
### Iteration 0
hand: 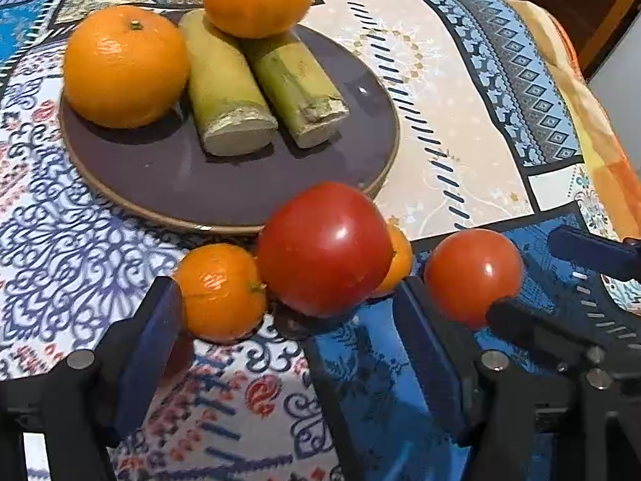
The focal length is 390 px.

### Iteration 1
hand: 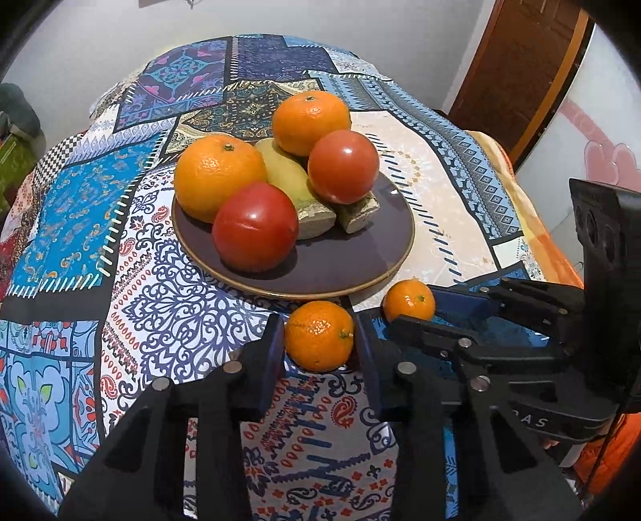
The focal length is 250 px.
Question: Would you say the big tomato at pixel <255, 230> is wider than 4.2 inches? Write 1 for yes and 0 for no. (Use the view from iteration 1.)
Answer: 0

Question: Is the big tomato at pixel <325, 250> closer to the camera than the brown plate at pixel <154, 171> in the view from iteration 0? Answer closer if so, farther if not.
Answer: Closer.

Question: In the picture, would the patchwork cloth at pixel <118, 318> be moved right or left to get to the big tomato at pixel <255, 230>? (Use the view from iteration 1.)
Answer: Right.

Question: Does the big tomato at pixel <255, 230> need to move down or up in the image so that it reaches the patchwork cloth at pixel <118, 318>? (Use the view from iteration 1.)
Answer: Down.

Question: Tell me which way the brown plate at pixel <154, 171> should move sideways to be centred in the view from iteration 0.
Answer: Right.

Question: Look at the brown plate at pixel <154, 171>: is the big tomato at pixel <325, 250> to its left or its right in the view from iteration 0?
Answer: Right.

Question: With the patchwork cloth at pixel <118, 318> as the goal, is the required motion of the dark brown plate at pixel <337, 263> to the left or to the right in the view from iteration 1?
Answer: Left.

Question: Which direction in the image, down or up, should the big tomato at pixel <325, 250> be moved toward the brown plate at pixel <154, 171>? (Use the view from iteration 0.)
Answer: Up.

